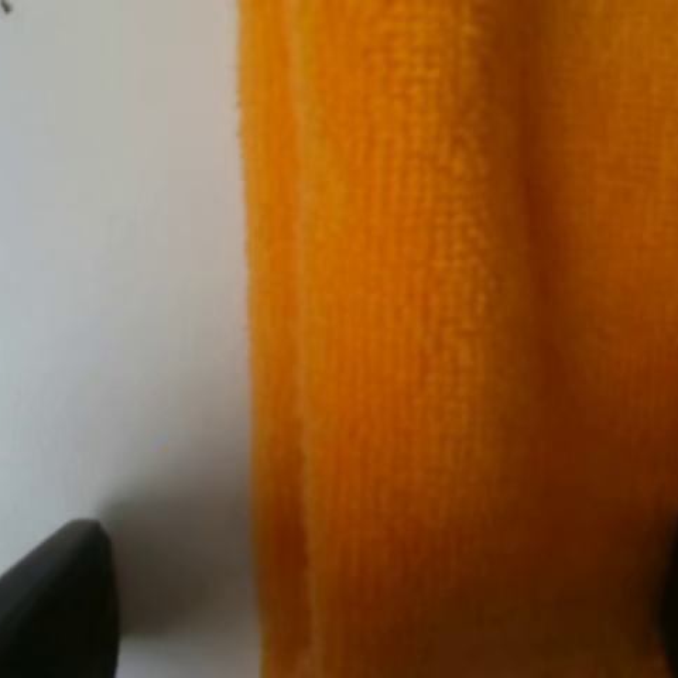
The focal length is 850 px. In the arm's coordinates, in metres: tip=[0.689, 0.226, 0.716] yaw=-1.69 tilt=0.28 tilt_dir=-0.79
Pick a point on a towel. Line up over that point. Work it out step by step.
Towel: pixel (557, 264)
Going straight down, the gripper lands at: (379, 553)
Offset right in the picture ~ 0.022 m
Offset up in the picture ~ 0.042 m
Picture right, in the arm's axes = (cos(yaw), sin(yaw)) = (cos(-1.69), sin(-1.69)) = (-0.119, -0.993)
Picture up, in the arm's axes = (-sin(yaw), cos(yaw)) = (0.993, -0.119)
Move = offset right * picture right + offset up * picture up = 0.022 * (-0.119, -0.993) + 0.042 * (0.993, -0.119) = (0.039, -0.027) m
Goal = tip + move = (0.689, 0.226) + (0.039, -0.027) = (0.728, 0.199) m
Distance to move = sqrt(0.039**2 + (-0.027)**2) = 0.047 m
Lined up to begin with (within 0.02 m)? 0.047 >= 0.02, so no
